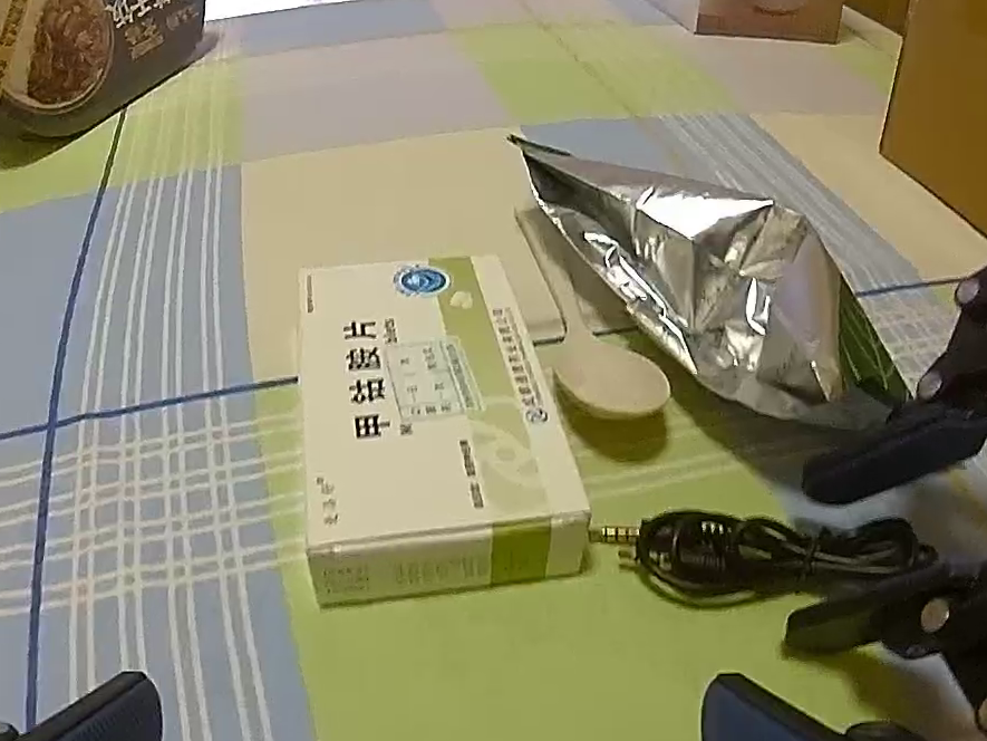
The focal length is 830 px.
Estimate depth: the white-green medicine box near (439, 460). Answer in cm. 21
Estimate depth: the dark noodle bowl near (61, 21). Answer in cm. 38
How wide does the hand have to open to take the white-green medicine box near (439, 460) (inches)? 3
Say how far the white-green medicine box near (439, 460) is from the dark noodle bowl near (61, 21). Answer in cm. 37
